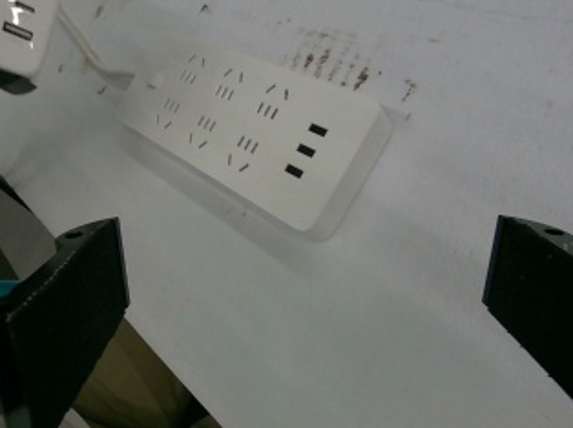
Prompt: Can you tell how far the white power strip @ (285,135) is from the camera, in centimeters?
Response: The white power strip @ (285,135) sits about 24.4 cm away.

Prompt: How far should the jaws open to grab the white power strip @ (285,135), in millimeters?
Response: 84 mm

